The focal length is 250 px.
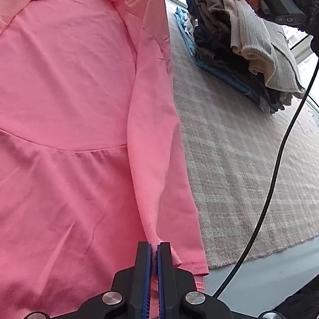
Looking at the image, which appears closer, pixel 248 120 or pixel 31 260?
pixel 31 260

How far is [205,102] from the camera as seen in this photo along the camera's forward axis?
35.3 cm

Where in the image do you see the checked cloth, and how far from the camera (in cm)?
(240,169), 31.5 cm

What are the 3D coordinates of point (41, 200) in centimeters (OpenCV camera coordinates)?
(-7.4, 2.5, 14.0)

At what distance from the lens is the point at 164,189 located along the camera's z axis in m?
0.200

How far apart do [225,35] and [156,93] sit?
235 mm

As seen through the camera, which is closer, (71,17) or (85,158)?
(85,158)

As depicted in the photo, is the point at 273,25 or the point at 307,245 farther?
the point at 273,25

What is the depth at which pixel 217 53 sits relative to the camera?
389 millimetres

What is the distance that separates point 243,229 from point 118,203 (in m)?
0.156

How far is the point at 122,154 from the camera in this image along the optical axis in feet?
0.643

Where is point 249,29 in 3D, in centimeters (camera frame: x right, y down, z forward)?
(15.4, -22.8, 35.8)

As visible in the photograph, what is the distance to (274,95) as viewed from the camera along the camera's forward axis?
452 mm

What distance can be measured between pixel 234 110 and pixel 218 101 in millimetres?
40

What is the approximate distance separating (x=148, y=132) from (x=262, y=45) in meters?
0.278

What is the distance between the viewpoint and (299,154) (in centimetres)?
52.8

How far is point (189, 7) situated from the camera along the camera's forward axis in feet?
1.538

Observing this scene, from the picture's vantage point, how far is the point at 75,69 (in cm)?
22.1
